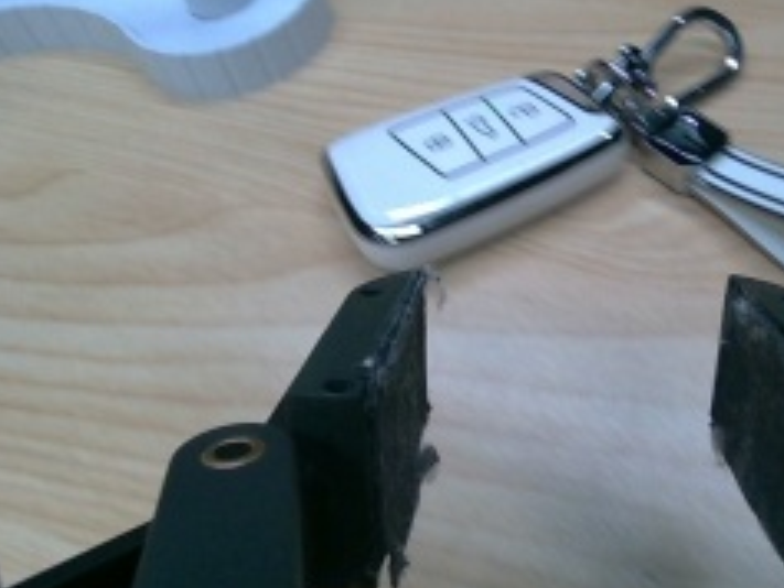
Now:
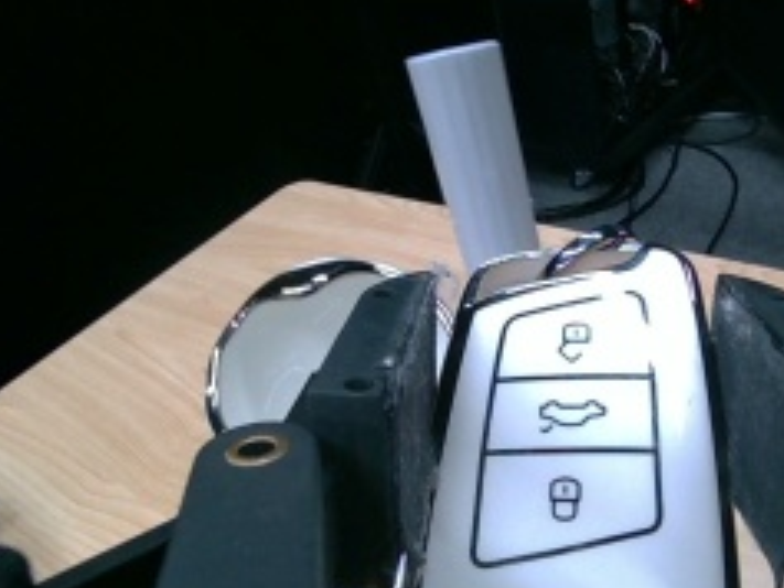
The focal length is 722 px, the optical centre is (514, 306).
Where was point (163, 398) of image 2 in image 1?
out of view
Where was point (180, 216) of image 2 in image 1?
out of view
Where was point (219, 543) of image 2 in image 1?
on the gripper
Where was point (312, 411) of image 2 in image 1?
on the gripper
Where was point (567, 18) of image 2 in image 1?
out of view
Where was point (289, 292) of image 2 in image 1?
out of view
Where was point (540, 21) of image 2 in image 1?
out of view
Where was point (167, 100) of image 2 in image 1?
out of view
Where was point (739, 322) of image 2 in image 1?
on the gripper
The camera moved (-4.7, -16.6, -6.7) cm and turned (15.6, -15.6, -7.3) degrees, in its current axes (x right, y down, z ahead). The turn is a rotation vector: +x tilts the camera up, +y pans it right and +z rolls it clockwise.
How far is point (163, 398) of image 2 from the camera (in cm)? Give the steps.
In image 1: out of view, so can't triangulate
Depth by eye ~ 50.3 cm
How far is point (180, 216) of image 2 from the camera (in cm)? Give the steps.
In image 1: out of view, so can't triangulate
Depth by eye ~ 130.3 cm
